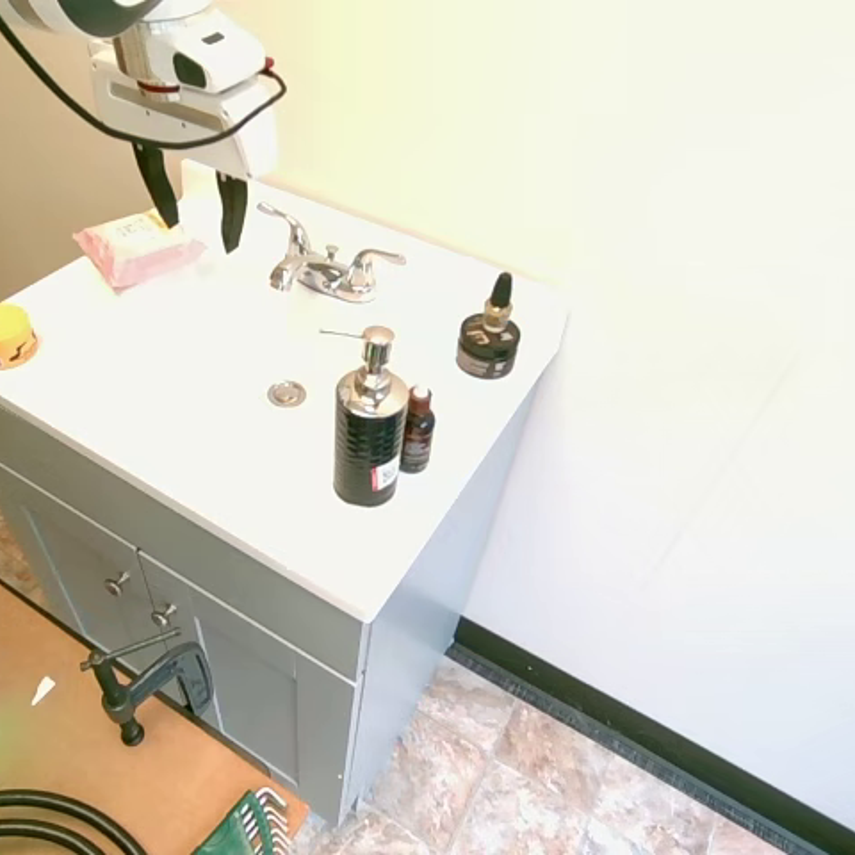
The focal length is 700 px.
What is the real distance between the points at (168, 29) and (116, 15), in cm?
8.4
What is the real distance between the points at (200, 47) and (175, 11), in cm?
3.4
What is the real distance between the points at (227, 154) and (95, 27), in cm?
15.4
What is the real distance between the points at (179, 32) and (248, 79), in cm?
6.3
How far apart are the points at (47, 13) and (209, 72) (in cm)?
12.1
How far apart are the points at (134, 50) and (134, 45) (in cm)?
0.4
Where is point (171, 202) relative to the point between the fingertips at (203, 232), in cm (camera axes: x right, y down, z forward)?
-3.4, -3.2, -0.1
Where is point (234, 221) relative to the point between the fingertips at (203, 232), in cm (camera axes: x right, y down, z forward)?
3.9, 0.3, -4.8
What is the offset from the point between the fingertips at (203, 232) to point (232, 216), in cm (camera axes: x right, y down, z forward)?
3.9, 0.0, -5.5
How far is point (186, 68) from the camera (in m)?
0.563
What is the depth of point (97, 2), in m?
0.466
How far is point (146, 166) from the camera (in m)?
0.707
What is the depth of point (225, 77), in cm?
55.9
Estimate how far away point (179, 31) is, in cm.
55.9
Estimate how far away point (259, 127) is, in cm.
59.7
